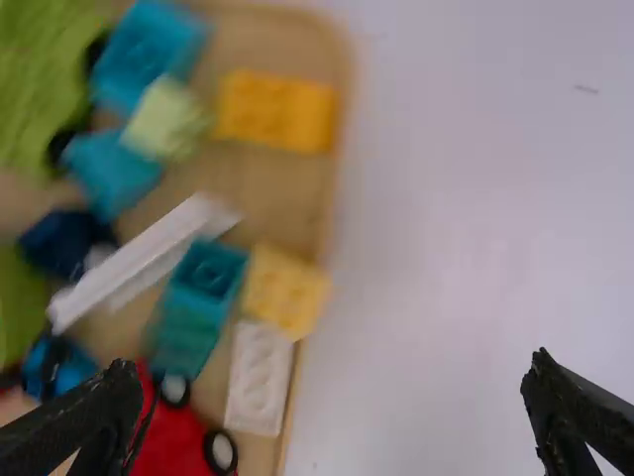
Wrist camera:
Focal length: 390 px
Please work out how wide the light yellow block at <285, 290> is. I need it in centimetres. 4.4 cm, roughly.
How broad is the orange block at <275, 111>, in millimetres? Roughly 35 mm.
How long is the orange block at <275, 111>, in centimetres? Probably 6.2 cm.
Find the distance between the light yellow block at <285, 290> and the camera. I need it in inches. About 7.6 in from the camera.
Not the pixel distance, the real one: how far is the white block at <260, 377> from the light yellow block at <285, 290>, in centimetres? 6.0 cm
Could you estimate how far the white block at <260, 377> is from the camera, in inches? Roughly 8.6 in from the viewpoint.
